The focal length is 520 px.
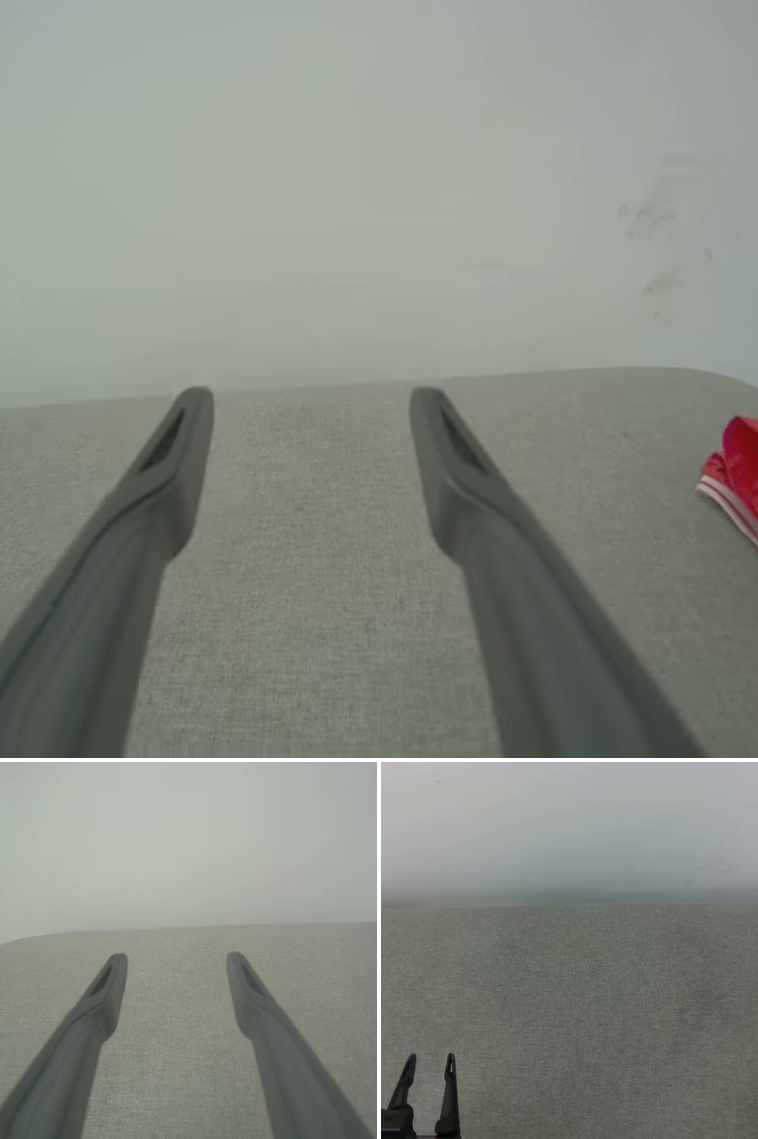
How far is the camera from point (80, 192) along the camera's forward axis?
0.606m

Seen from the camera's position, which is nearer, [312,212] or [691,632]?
[691,632]

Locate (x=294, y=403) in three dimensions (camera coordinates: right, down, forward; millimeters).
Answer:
(-79, 22, 480)

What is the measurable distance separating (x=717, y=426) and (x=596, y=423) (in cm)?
8.6

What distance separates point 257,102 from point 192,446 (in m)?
0.597

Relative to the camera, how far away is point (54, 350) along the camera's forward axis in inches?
27.35

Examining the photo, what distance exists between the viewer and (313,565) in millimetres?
284

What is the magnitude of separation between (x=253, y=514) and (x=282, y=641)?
9.5 cm

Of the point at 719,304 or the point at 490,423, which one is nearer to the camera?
the point at 490,423

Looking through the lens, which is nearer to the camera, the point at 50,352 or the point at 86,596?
the point at 86,596

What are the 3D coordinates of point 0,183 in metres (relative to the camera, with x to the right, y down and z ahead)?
(-0.487, -0.254, 0.598)

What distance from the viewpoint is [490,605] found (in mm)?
74

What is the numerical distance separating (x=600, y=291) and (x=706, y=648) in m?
0.507

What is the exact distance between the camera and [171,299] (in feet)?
2.187

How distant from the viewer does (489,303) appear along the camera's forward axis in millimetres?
681

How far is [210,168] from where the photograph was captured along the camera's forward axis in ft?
1.971

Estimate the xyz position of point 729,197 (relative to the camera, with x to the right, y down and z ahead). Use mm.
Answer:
(399, -208, 637)

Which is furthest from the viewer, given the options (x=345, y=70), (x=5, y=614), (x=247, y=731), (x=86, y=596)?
(x=345, y=70)

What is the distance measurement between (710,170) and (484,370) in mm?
337

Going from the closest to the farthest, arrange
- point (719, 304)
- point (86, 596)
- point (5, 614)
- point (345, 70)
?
point (86, 596) → point (5, 614) → point (345, 70) → point (719, 304)

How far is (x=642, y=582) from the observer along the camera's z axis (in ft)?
0.911

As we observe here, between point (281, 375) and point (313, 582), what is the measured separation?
1.538 ft

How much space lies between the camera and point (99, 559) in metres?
0.063
